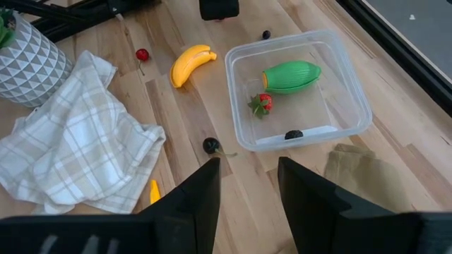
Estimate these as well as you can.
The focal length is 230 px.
Operator: If the photo were flipped vertically, which side would the tupperware be on, left or right?
[A] left [B] right
Robot: B
Operator: Suppose the tupperware gets bumped rightward in the photo. Does that move it toward the centre?
[A] yes [B] no
Robot: B
